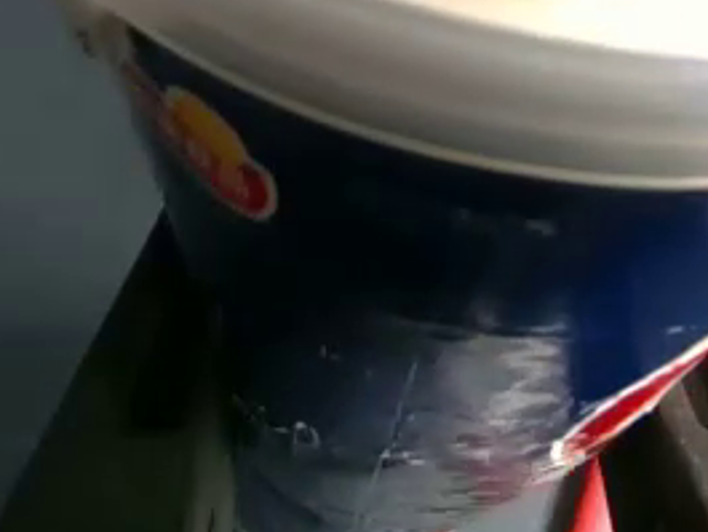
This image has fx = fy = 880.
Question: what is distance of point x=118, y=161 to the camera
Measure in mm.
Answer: 290 mm

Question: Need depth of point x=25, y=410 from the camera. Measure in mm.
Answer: 247 mm

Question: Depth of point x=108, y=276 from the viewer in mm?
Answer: 270 mm

